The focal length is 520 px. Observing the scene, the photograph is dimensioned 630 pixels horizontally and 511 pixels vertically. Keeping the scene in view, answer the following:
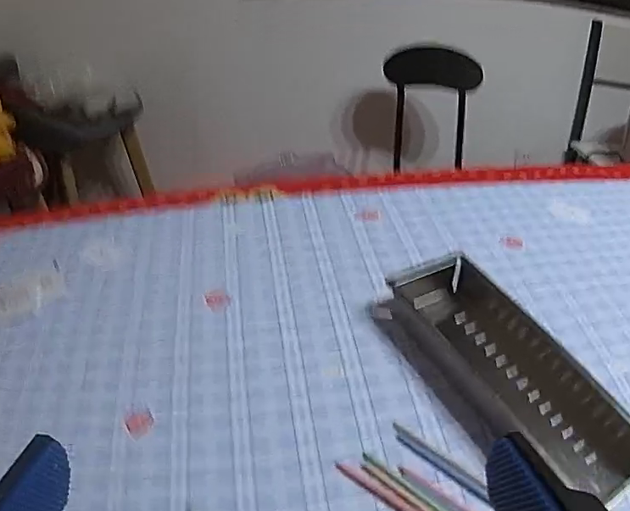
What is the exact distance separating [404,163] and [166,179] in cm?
69.5

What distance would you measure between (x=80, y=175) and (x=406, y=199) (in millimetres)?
1015

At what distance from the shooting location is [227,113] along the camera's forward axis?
1.362 metres

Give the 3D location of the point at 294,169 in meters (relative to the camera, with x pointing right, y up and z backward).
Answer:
(-0.055, 0.243, -1.454)

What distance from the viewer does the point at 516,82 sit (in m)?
1.455

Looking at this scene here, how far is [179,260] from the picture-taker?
58.1cm

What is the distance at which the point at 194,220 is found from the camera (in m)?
0.645

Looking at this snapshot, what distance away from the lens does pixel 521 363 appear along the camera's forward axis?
0.454 meters

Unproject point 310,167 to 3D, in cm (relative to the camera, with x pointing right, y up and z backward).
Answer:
(-1.0, 24.9, -146.4)

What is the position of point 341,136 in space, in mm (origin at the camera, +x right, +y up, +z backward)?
(77, 340, -1472)

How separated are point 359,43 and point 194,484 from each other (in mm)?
1230

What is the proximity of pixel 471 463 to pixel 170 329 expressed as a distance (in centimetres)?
30.7

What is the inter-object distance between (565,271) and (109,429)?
1.684 feet

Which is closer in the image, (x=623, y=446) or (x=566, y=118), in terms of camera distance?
(x=623, y=446)

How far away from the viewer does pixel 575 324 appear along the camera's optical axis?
19.54 inches

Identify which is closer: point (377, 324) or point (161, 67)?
point (377, 324)

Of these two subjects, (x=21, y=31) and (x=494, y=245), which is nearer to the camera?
(x=494, y=245)

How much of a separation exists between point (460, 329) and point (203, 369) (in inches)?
9.74

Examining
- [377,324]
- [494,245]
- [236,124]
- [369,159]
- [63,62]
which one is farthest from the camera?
[369,159]

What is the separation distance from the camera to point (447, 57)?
3.877 feet

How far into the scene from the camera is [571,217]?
659mm

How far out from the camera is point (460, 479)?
0.362 metres

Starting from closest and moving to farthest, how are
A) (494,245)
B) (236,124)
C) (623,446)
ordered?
(623,446) < (494,245) < (236,124)
